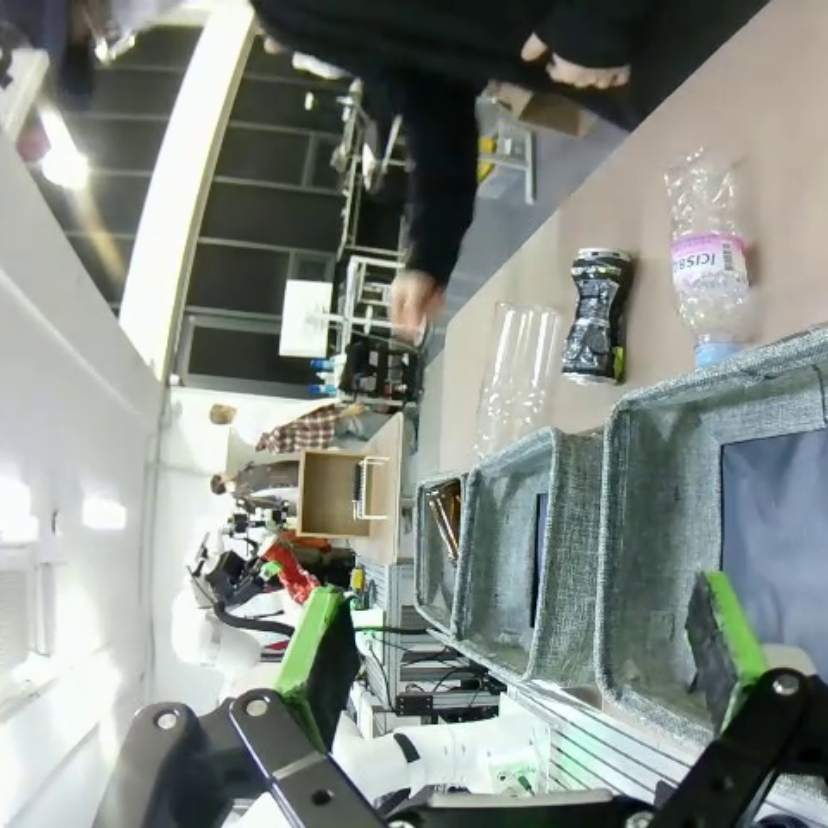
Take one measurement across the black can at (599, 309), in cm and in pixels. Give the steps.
True span ~ 12.4 cm
Endpoints: (592, 379), (605, 251)
Span in pixels = sqrt((605 - 592)**2 + (379 - 251)**2) = 129 px
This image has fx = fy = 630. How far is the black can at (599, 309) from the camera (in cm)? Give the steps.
Distance = focal length * true span / span in pixels = 630 * 12.4 / 129 = 60.6 cm
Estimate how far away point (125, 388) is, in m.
4.311
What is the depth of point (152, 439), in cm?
523.1
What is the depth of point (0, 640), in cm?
214.9
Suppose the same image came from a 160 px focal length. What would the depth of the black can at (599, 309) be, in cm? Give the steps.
Distance = focal length * true span / span in pixels = 160 * 12.4 / 129 = 15.4 cm
